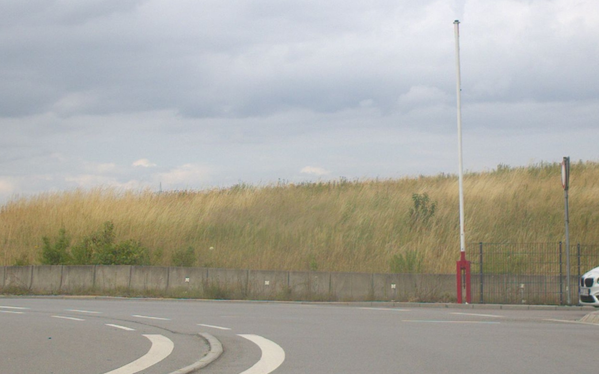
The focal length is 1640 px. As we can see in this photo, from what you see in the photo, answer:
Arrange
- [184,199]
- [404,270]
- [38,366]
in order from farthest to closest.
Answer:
[184,199], [404,270], [38,366]

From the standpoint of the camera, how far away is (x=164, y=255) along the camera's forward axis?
1719 inches

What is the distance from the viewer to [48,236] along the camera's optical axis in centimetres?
4953

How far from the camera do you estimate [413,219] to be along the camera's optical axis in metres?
47.2

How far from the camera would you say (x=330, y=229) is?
45149mm

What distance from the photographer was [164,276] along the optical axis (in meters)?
40.3

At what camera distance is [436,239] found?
144 feet

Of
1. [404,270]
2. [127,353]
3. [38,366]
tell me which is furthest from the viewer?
[404,270]

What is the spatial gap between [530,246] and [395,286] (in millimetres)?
6555

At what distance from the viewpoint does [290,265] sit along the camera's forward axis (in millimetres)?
41506

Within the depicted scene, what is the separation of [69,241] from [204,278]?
334 inches

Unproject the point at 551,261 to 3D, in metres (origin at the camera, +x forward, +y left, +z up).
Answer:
(42.51, -6.52, -1.91)

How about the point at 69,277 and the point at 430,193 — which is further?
the point at 430,193

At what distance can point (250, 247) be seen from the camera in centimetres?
4493

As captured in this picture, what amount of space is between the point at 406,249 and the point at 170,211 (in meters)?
9.19

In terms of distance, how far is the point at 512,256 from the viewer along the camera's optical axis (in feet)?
142

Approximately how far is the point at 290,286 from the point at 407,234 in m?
6.12

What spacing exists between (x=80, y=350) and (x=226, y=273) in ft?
68.4

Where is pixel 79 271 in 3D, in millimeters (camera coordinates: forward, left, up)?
(41409, 5558, -2127)

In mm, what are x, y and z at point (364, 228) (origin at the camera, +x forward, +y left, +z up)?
(44952, -1786, -1129)

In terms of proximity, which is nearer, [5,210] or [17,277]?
[17,277]

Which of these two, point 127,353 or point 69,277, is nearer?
point 127,353

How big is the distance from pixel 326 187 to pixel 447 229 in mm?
11859
